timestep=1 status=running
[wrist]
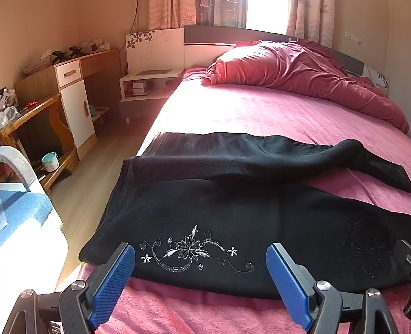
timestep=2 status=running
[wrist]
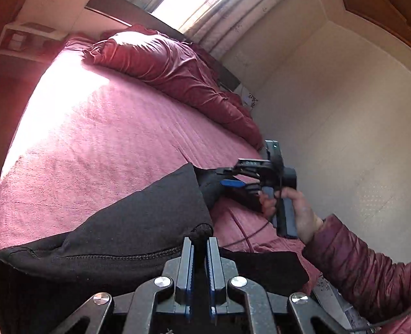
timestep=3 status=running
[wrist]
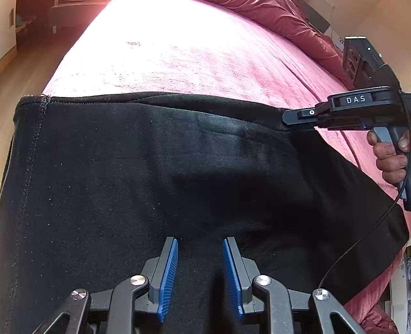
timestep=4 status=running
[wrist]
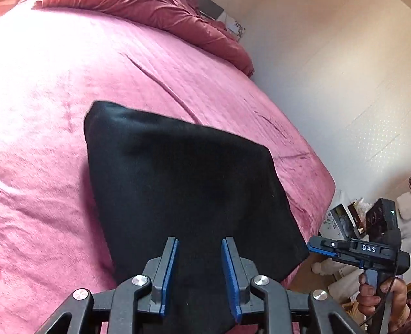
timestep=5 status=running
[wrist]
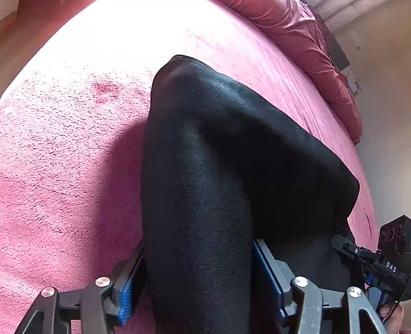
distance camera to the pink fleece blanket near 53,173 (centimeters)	11
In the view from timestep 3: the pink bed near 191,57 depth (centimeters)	28
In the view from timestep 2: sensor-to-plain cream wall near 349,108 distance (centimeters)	178
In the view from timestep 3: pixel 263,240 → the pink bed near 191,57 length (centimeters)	28
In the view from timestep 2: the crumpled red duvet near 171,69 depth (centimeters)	108
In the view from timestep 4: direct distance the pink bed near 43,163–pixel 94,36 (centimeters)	49
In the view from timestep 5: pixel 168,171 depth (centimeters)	9
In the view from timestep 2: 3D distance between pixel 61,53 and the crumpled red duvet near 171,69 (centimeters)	65
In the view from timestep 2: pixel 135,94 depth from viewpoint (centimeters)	80
